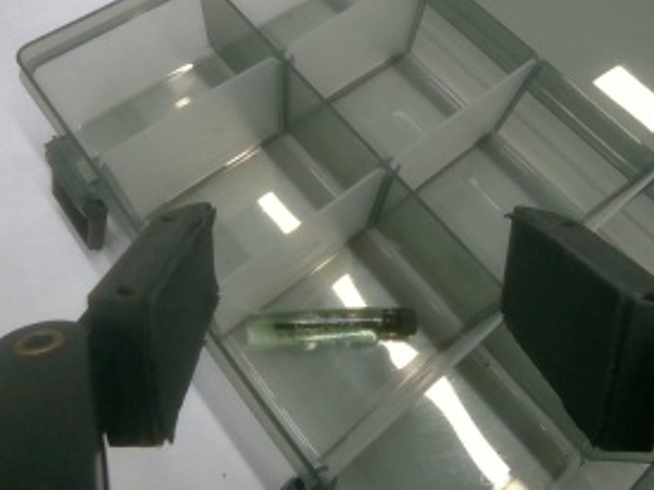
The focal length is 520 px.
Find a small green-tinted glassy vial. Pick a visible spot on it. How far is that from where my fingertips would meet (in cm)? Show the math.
Where the fingertips would meet: pixel (353, 234), depth ≈ 11.2 cm
Small green-tinted glassy vial: pixel (334, 324), depth ≈ 16.0 cm
Ahead = object depth - fingertip depth = 16.0 - 11.2 = 4.8 cm
Right of the fingertips ≈ -0.2 cm
Down from the fingertips ≈ 3.1 cm
Total distance = √(ahead² + right² + down²) = √(4.8² + (-0.2)² + 3.1²) = 5.7 cm
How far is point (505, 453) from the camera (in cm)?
14.9
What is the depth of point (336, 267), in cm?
17.0
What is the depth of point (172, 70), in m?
0.198
